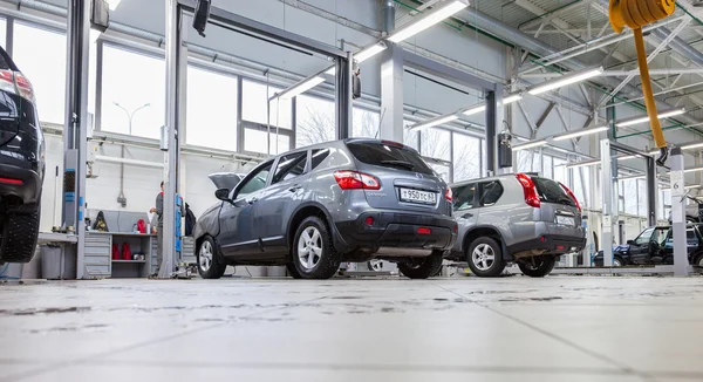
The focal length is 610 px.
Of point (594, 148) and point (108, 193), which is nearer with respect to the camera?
point (108, 193)

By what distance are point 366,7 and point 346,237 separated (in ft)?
40.5

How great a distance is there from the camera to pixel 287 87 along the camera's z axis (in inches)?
643

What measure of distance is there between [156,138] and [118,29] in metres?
2.44

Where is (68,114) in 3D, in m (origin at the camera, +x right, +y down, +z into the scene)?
(-2.96, -0.80, 6.40)

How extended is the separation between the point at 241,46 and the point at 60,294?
13.2 meters

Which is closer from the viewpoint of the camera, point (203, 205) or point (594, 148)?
point (203, 205)

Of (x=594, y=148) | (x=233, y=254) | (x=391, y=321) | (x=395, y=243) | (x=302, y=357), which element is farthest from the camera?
(x=594, y=148)

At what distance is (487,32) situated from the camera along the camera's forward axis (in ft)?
60.6

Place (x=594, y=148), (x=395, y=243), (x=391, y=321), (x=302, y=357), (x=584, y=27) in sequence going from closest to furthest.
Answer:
(x=302, y=357) → (x=391, y=321) → (x=395, y=243) → (x=584, y=27) → (x=594, y=148)

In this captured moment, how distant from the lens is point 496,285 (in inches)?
160

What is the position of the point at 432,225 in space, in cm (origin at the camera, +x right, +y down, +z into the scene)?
(75, 32, 563)

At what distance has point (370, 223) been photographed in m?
5.25

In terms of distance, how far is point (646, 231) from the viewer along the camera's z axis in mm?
16047

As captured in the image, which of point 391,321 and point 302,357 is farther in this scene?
point 391,321

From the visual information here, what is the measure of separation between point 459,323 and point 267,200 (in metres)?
4.87

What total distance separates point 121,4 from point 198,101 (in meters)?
2.77

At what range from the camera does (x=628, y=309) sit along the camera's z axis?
1.89 metres

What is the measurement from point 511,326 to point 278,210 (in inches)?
186

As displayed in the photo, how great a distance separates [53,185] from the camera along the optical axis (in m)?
11.9

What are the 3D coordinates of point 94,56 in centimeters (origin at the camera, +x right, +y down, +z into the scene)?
(-544, -284, 1295)

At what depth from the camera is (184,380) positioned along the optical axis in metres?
0.78

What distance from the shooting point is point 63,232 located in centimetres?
612
